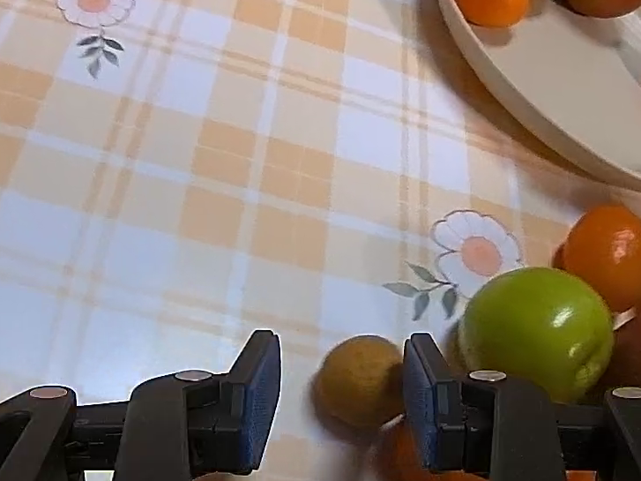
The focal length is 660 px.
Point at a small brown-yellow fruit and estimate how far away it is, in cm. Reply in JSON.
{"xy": [359, 380], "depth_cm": 16.9}
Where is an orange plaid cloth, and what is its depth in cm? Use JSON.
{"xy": [45, 62], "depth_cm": 21.4}
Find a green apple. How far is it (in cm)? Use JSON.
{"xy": [535, 325], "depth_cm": 17.7}
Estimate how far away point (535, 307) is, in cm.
18.0
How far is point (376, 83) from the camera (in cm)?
26.7
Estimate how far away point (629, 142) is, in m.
0.31
